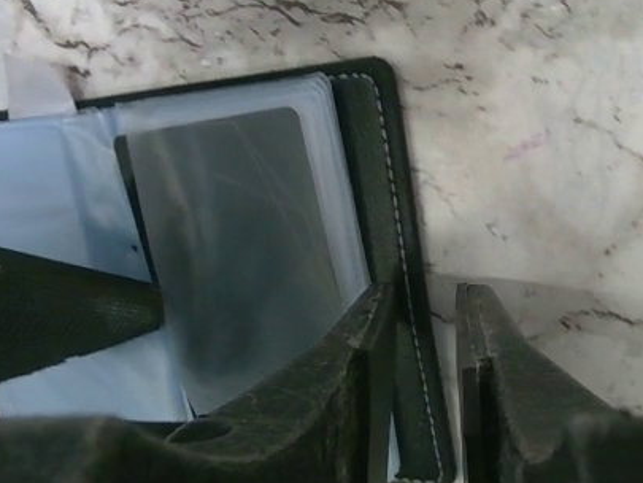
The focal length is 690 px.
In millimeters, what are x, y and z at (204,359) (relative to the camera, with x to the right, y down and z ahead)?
(-28, 29, 183)

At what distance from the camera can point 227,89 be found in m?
0.157

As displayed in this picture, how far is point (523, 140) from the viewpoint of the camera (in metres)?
0.134

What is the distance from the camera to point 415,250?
0.496ft

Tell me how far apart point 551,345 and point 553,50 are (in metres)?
0.063

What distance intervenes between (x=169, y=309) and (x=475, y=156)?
0.289 feet

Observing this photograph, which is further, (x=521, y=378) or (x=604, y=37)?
(x=604, y=37)

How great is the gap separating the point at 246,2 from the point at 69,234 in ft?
0.253

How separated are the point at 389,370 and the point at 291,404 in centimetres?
5.7

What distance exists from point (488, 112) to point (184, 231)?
78 mm

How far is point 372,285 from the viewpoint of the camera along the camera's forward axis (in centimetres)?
14.4

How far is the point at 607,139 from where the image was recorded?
0.125 metres

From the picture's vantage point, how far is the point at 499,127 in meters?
0.136

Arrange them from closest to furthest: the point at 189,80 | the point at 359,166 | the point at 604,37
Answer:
the point at 604,37 < the point at 359,166 < the point at 189,80

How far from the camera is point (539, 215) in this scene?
137 millimetres

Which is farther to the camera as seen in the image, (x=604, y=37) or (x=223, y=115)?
(x=223, y=115)

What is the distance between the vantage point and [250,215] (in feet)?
0.529

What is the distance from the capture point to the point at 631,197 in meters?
0.126

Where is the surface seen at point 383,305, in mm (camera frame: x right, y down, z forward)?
(12, 12, 133)

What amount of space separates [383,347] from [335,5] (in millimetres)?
72

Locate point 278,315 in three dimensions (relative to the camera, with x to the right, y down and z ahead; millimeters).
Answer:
(-9, 17, 166)

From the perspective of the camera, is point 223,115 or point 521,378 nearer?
point 521,378

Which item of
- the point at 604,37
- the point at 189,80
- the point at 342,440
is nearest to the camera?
the point at 342,440
